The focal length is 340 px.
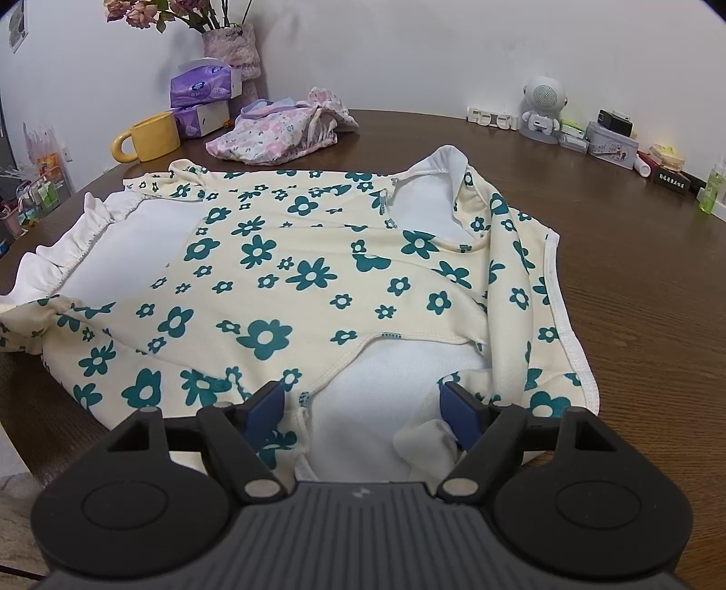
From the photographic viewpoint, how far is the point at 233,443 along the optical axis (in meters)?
0.07

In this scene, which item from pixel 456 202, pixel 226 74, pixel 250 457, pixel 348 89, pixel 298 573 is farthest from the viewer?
pixel 348 89

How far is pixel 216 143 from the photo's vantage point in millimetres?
421

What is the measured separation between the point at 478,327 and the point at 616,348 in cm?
11.0

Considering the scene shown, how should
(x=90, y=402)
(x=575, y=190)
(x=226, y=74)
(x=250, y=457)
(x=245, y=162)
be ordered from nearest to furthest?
(x=250, y=457) → (x=90, y=402) → (x=575, y=190) → (x=245, y=162) → (x=226, y=74)

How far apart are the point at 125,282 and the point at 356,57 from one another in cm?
66.0

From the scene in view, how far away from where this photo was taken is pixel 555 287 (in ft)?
0.70

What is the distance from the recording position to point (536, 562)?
0.04 m

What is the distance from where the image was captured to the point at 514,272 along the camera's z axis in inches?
7.14

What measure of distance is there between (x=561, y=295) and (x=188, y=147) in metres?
0.66

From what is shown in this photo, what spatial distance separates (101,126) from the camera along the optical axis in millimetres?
910

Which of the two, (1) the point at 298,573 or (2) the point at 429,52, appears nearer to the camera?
(1) the point at 298,573

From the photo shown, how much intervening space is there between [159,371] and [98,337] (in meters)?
0.07

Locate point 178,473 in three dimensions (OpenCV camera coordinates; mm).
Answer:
(-37, 33, 55)

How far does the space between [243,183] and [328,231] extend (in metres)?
0.16

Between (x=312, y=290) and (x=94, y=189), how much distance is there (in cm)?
56.5

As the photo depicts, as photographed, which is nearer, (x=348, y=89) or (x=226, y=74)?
(x=226, y=74)

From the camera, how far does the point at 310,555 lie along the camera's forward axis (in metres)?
0.04

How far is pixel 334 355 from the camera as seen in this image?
185mm

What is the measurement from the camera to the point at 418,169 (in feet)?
1.06

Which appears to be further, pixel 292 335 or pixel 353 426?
pixel 292 335

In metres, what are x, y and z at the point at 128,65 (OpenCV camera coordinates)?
(-0.789, -0.820, 0.704)

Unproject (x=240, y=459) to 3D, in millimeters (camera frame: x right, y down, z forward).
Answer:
(-27, 33, 66)
